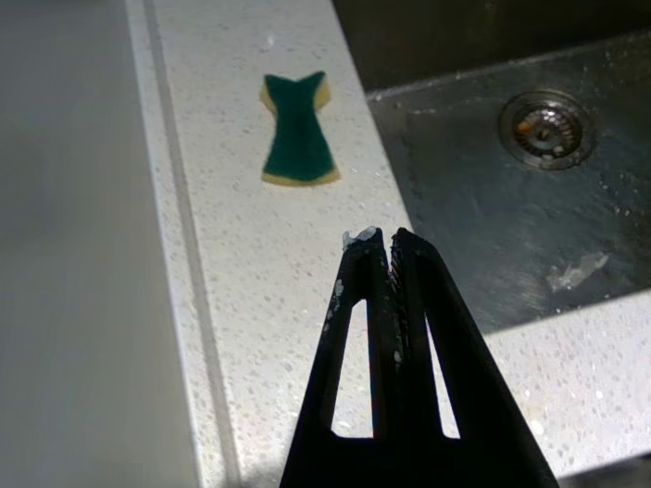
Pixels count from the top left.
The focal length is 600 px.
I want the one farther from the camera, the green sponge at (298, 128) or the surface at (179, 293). the green sponge at (298, 128)
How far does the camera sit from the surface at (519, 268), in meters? 0.669 meters
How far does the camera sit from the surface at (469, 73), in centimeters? 76.3 centimeters
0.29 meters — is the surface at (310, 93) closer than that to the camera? no
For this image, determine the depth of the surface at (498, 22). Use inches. 28.3 inches
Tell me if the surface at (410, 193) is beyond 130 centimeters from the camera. no
